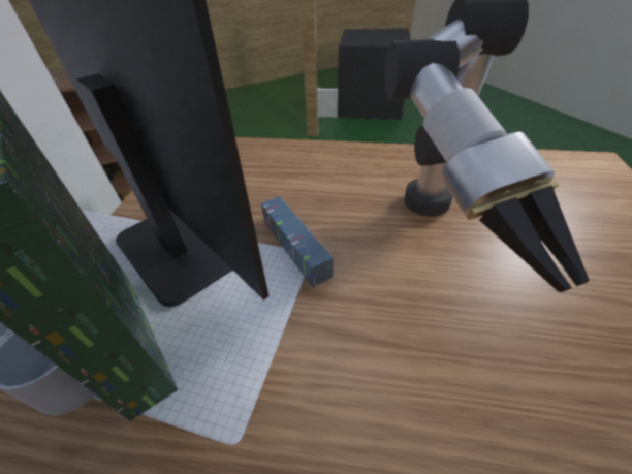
Tell me which of the box located at <59, 273> and pixel <255, 279> sits nearer to the lens.
Answer: The box located at <59, 273>.
Distance of the monitor located at <160, 128> from the lens? Measure in centimetres.
Answer: Approximately 32.1 cm.
From the camera's point of view, which is nearer: pixel <423, 376> or pixel <134, 216>?
Answer: Pixel <423, 376>.
Quick check: how far is the box located at <59, 273> from the monitor located at <160, 128>? Measure in centimetres.
Answer: Approximately 16.5 cm.
Compute the depth of pixel <171, 202> in camera coordinates. Measure in centimetres.
Answer: Approximately 45.2 cm.
